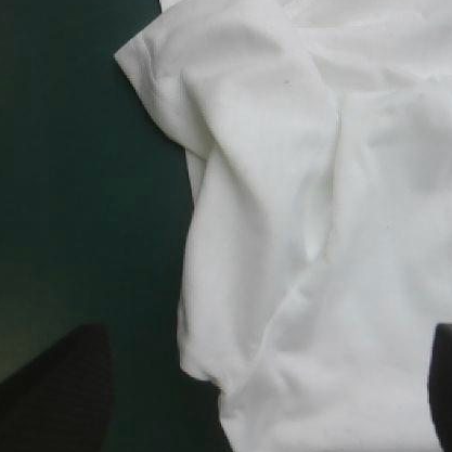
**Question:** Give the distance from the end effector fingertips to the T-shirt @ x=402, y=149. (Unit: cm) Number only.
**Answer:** 19.7

